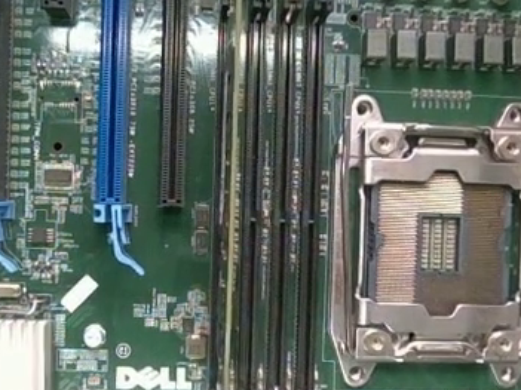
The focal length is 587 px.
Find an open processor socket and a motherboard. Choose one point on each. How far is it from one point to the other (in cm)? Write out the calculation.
Open processor socket: at (438, 241), depth ~ 20.8 cm
Motherboard: at (82, 301), depth ~ 20.3 cm
Difference in the image plane ~ 12.7 cm
Depth difference = 20.8 - 20.3 = 0.5 cm
Distance = sqrt(difference in the image plane**2 + depth difference**2) = sqrt(12.7**2 + 0.5**2) = 12.7 cm
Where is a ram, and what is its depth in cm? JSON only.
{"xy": [230, 195], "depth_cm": 20.3}
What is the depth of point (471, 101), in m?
0.210
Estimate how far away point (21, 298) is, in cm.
20.3
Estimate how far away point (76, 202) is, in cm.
20.3
